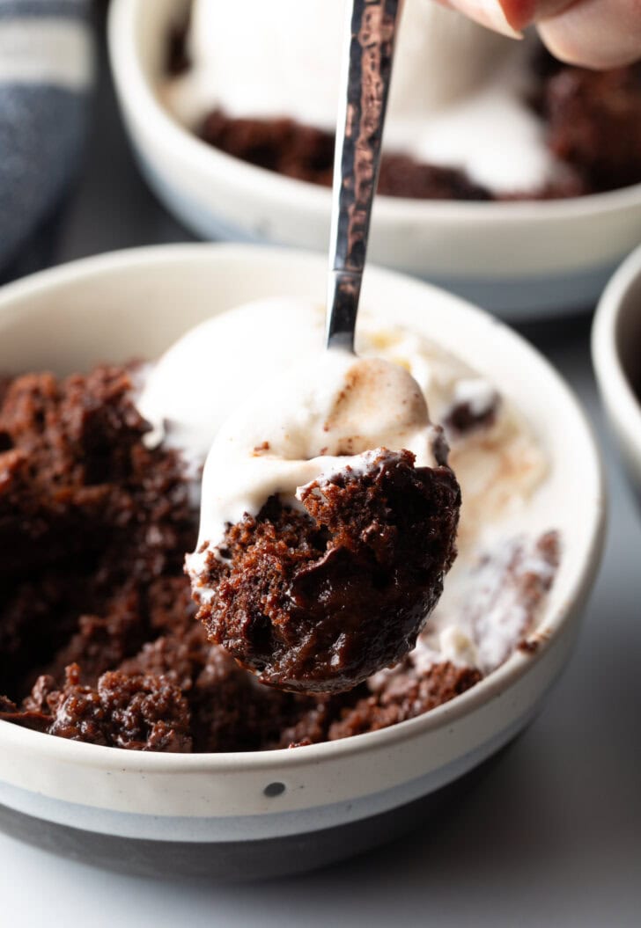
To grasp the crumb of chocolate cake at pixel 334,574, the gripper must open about four centimetres.
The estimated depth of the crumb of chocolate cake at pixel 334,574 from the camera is twenty-nine centimetres.
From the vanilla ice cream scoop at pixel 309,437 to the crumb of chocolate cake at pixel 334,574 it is three centimetres.
